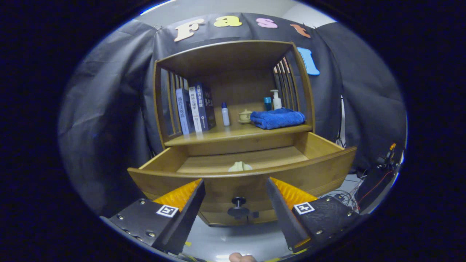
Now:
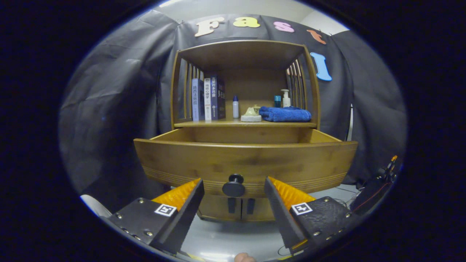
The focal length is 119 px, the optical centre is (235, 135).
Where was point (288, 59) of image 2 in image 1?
[275, 57]
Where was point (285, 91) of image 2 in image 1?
[275, 91]
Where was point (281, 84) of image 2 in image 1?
[269, 84]
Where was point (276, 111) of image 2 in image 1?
[269, 118]
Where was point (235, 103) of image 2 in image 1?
[224, 110]
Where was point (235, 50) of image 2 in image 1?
[218, 53]
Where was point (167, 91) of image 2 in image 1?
[152, 103]
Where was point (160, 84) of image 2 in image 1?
[144, 96]
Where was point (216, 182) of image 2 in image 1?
[220, 204]
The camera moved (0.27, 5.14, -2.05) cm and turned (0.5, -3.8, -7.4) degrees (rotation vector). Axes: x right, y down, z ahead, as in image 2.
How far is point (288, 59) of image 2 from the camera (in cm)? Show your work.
Match in image 1: (275, 57)
Lens distortion: too large to triangulate
Depth by eye: about 43.7 cm
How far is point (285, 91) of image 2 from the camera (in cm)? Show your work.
Match in image 1: (275, 91)
Lens distortion: too large to triangulate
Depth by eye: about 56.1 cm
